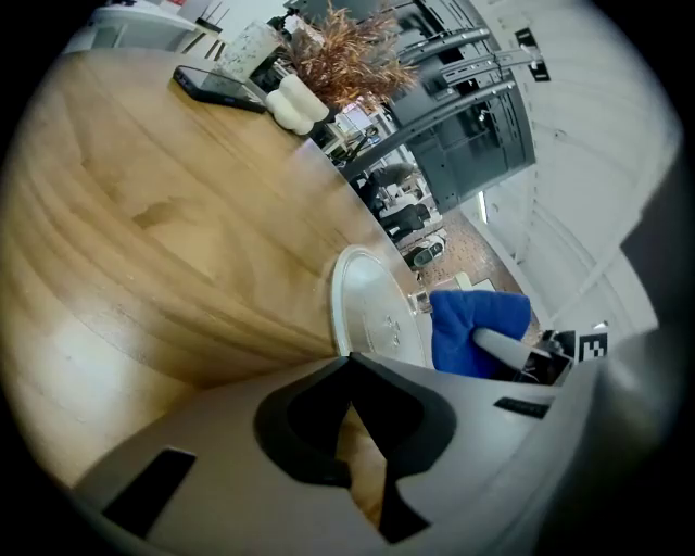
The estimated depth of the plate at pixel x=363, y=308 from the camera is 17.9 centimetres.
The range from the camera to pixel x=380, y=255 is 34.2 centimetres.
The image puts pixel x=313, y=215 at a depth of 17.8 centimetres.
Pixel x=272, y=321 has a depth from the camera of 8.8 centimetres.
Looking through the camera, pixel x=443, y=328 is about 18.3 centimetres away.
From the plate at pixel x=363, y=308 to pixel x=475, y=152 it is 85.4 centimetres.
The z-distance from the camera to pixel x=496, y=276 is 279.1 centimetres.
